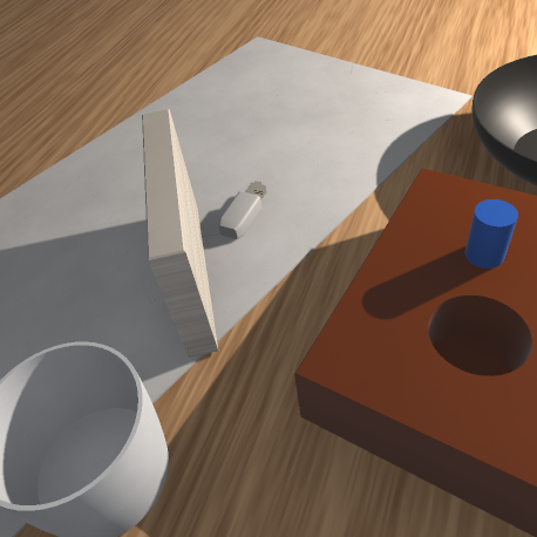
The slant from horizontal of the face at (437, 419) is 0 deg.
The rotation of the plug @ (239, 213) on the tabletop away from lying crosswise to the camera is 65 deg.
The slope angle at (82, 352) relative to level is 89 deg.
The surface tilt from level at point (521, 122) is 33 deg.
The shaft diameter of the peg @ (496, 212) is 0.02 m.
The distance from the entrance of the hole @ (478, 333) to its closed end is 0.04 m.
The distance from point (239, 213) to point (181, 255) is 0.13 m.
